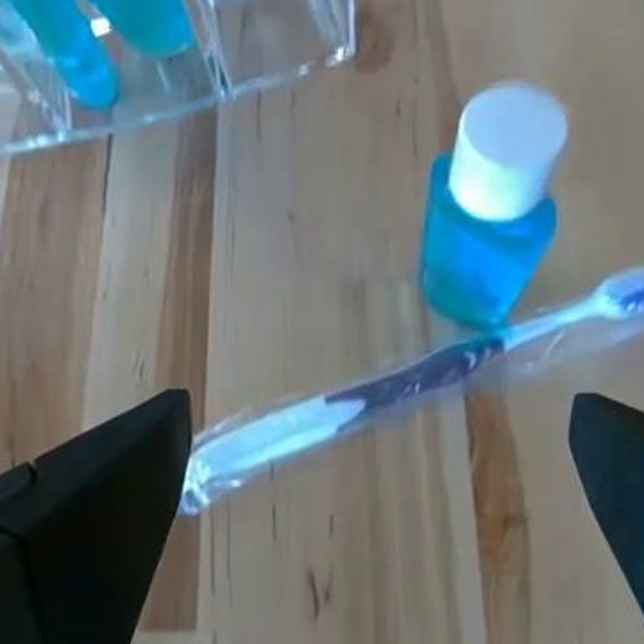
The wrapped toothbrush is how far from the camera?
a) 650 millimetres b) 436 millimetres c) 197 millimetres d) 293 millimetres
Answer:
c)
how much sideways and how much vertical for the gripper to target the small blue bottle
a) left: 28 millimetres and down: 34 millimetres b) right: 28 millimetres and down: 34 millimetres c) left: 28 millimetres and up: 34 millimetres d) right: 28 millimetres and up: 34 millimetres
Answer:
d)
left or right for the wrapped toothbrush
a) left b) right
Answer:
b)
